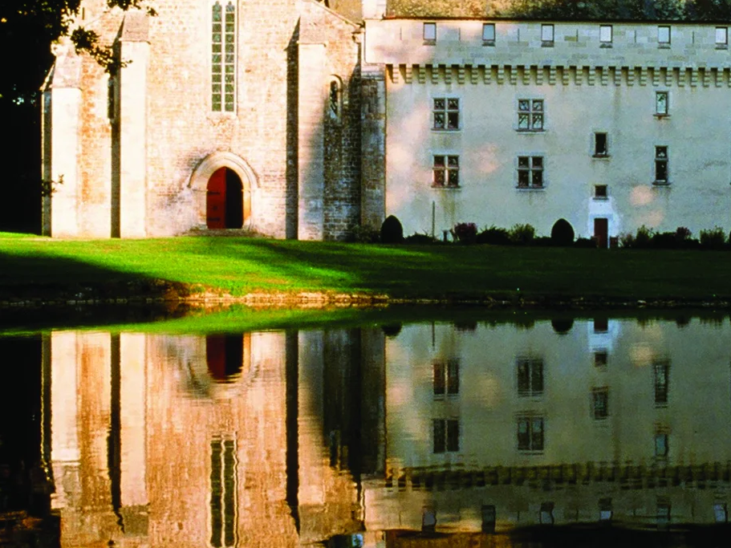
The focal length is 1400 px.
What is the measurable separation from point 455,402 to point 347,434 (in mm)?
2387

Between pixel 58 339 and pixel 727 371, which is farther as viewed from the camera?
pixel 58 339

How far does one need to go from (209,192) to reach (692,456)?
39368mm

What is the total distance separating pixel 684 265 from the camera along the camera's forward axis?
123 ft

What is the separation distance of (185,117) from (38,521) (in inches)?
1604

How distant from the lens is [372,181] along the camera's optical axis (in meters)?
49.5

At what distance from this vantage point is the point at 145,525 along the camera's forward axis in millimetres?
9360

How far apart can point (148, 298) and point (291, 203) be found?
1903 cm

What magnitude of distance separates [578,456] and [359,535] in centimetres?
318

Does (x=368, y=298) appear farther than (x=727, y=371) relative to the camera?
Yes

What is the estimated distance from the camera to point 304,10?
4876 centimetres

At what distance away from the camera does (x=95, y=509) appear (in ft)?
32.2

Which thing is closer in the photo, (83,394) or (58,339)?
(83,394)

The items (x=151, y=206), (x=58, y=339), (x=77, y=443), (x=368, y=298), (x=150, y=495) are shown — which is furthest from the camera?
(x=151, y=206)

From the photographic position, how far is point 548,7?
50.4 m

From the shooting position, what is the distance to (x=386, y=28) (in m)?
50.0

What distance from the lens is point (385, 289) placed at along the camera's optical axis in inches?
1255

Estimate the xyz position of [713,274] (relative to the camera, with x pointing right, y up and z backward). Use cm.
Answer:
(899, -2, -3569)

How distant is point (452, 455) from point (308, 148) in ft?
122

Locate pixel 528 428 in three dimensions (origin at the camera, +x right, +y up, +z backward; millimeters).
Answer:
(1517, -1445, -13074)

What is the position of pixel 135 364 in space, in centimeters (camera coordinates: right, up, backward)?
(-292, -115, -1831)

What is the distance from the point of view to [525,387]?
16062 mm

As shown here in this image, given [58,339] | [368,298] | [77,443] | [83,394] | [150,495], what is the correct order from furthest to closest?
[368,298] > [58,339] > [83,394] > [77,443] > [150,495]
